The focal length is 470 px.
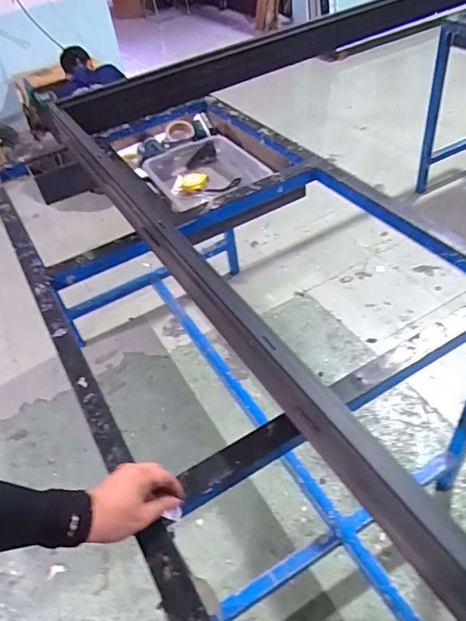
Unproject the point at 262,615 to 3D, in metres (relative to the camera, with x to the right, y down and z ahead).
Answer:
(0.079, 0.809, 1.259)

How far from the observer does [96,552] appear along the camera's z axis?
1419mm

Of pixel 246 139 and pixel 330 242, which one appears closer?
pixel 246 139

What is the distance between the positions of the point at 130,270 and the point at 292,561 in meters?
1.61

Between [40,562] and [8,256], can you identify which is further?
[8,256]

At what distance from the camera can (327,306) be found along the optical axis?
2.07 metres

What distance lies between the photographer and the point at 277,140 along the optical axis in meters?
1.44

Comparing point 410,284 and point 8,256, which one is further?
point 8,256

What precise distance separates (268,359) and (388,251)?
68.59 inches

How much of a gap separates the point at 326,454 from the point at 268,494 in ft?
3.00

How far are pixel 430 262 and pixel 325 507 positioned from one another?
4.272 feet

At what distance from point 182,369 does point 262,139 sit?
92.9 centimetres

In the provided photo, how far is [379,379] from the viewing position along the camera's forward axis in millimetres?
757

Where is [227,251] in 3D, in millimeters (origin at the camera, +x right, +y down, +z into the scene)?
(-26, -265, 2117)

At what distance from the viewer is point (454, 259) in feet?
3.15

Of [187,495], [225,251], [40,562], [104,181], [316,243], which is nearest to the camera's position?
[187,495]

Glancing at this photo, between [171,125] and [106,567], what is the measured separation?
1.44m

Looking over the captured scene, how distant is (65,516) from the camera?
545mm

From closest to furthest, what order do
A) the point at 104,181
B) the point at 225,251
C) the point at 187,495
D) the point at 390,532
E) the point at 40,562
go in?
1. the point at 390,532
2. the point at 187,495
3. the point at 104,181
4. the point at 40,562
5. the point at 225,251

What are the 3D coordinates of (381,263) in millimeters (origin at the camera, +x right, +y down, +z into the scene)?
(692, -219, 2209)

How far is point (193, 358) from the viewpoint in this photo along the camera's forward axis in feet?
6.21

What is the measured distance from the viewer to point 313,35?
187.5cm

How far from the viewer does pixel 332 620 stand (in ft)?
4.08
